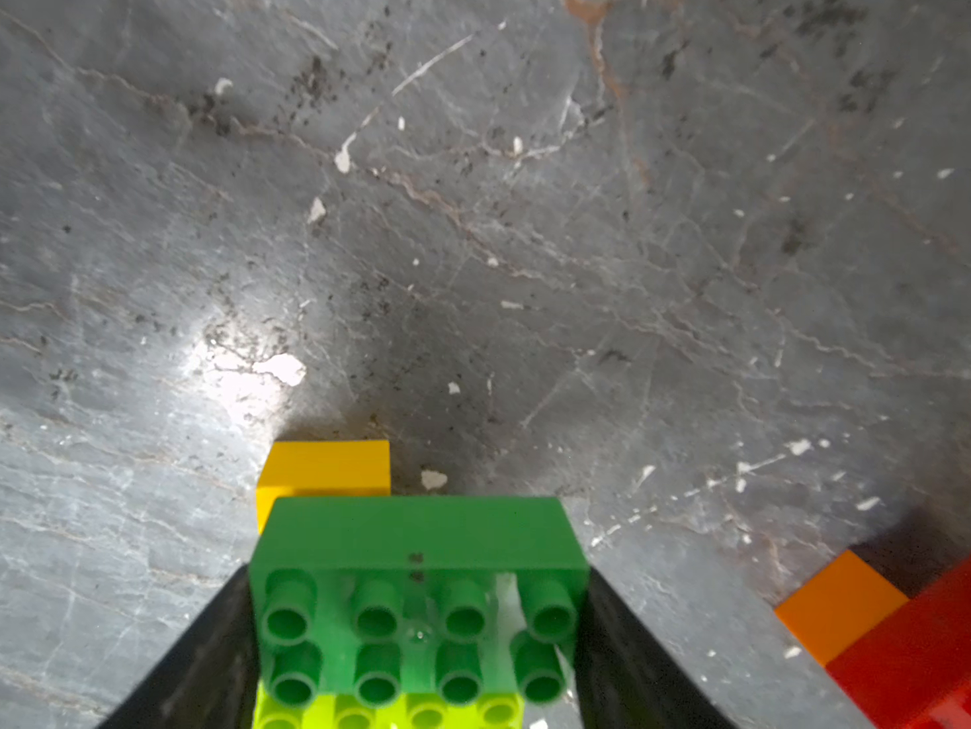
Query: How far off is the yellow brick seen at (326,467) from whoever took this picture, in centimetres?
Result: The distance between the lens and the yellow brick seen at (326,467) is 12 centimetres.
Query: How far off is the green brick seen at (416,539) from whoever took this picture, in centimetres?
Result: The distance between the lens and the green brick seen at (416,539) is 10 centimetres.
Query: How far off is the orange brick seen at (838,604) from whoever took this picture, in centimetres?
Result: The distance between the lens and the orange brick seen at (838,604) is 15 centimetres.
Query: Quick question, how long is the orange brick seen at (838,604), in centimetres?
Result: The physical length of the orange brick seen at (838,604) comes to roughly 3 centimetres.
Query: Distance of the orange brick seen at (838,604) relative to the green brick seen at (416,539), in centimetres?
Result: The orange brick seen at (838,604) lies at a distance from the green brick seen at (416,539) of about 15 centimetres.
